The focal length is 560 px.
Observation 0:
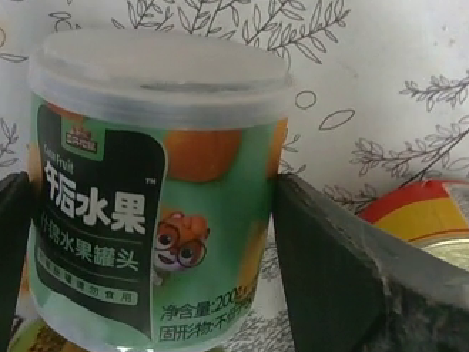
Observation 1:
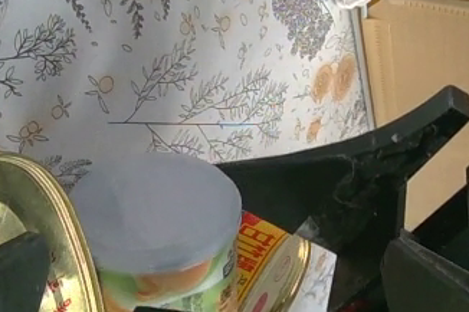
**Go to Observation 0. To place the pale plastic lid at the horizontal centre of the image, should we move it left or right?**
right

